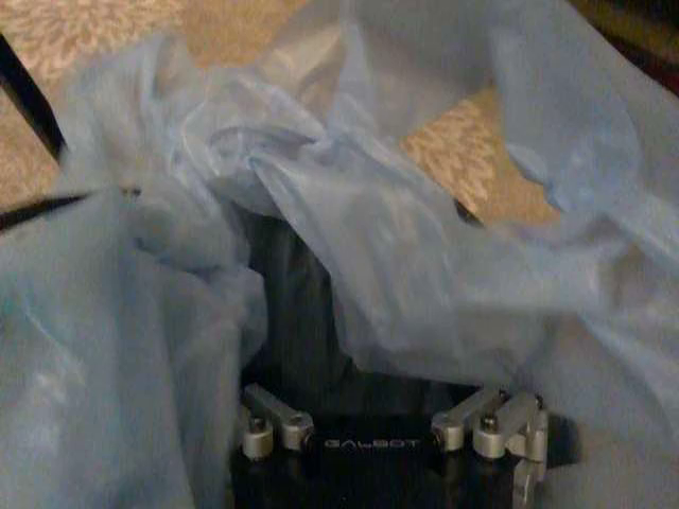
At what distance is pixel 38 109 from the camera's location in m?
0.252
